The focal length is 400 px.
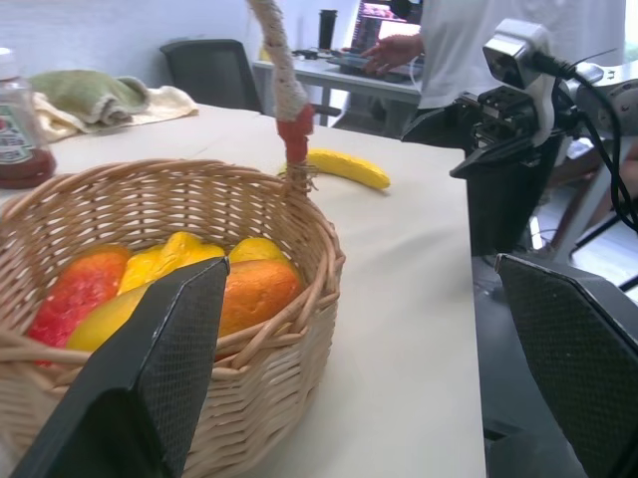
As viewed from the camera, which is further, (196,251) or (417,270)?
(417,270)

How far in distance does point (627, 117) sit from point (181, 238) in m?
0.382

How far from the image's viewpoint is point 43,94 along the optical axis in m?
0.617

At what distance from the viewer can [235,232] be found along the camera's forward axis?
12.56 inches

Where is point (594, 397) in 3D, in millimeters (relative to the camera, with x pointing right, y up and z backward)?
(47, -27, -66)

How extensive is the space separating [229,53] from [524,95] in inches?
40.46

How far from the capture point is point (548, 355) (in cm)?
7.9

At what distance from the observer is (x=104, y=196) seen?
0.279 meters

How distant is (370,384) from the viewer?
10.44 inches

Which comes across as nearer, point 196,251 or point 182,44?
point 196,251

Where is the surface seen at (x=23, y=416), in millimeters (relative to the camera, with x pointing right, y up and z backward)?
(-122, -73, -161)

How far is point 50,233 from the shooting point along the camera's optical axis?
0.250 metres

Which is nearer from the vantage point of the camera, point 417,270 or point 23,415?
point 23,415

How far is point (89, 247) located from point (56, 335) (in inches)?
3.04

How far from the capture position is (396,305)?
0.341 meters

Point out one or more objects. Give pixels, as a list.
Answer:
- person [478, 39]

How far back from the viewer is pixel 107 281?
259mm

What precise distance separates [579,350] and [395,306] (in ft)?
0.893
